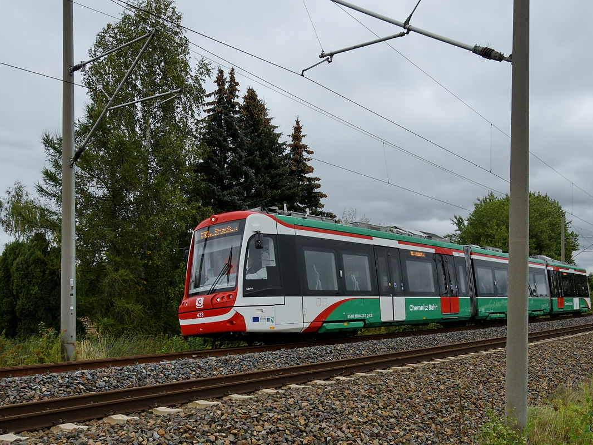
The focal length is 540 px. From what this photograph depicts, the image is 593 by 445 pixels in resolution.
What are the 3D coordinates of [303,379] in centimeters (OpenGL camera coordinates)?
(10, -237, -819)

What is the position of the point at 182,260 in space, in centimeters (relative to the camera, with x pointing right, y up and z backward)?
(-474, -156, -2244)

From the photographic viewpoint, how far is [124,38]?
25148mm

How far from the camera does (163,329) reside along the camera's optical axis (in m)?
21.0

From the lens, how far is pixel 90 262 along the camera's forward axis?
62.4 ft

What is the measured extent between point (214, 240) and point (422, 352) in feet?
16.9

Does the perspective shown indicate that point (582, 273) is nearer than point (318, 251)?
No

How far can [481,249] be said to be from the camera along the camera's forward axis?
70.0ft

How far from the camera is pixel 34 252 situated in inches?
677

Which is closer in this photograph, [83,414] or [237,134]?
[83,414]

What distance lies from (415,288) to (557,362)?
549 cm

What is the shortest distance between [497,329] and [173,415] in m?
15.7

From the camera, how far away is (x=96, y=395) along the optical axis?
6.28 metres

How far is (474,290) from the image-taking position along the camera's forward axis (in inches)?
802

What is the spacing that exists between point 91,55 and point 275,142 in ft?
42.8

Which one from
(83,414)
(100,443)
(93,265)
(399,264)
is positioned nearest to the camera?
(100,443)

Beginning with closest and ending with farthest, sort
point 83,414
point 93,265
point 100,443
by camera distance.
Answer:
point 100,443, point 83,414, point 93,265

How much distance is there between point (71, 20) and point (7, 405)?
30.8 ft

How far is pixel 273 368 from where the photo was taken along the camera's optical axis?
353 inches

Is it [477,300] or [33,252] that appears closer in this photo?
[33,252]

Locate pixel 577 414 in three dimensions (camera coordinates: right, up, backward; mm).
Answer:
(3777, -2573, -7359)

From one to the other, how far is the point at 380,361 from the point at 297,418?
4.30 metres

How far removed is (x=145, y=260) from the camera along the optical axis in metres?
20.3
